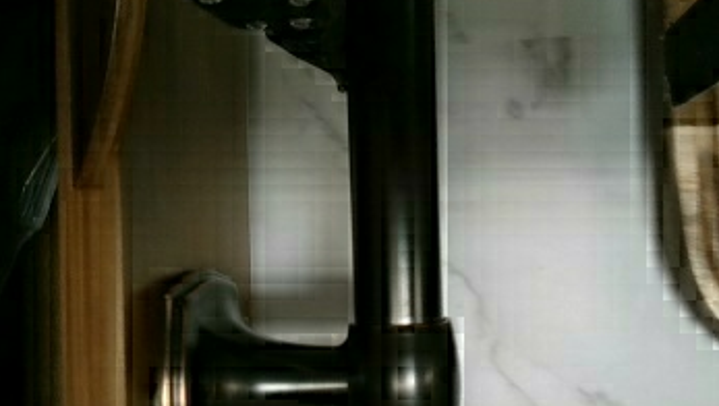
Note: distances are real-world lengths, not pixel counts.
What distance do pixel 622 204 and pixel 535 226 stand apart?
0.031 m

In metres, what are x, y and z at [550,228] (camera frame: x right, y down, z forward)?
(0.067, 0.009, 0.224)

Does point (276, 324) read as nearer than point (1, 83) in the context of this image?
No

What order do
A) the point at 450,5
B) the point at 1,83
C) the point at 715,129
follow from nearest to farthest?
1. the point at 1,83
2. the point at 715,129
3. the point at 450,5

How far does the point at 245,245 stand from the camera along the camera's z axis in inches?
8.71

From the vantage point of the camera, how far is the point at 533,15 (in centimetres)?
22.7

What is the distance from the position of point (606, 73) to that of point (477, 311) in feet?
0.314

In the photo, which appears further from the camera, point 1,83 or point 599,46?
point 599,46

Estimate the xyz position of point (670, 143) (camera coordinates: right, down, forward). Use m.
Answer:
(0.102, -0.019, 0.208)

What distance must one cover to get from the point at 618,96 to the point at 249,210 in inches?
5.37

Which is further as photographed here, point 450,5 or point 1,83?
point 450,5

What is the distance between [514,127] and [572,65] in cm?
3.0

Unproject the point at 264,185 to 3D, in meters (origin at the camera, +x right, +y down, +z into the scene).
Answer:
(-0.034, -0.006, 0.232)

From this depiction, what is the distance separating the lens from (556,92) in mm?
225

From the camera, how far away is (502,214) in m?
0.226

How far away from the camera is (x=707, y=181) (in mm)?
205

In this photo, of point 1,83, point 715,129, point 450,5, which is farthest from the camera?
point 450,5

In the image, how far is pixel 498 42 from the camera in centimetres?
22.8

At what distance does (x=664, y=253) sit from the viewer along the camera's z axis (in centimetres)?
22.0

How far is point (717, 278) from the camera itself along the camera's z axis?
7.99 inches

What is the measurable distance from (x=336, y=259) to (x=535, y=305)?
0.072 metres

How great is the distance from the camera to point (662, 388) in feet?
0.720

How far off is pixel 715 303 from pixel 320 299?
13.2cm
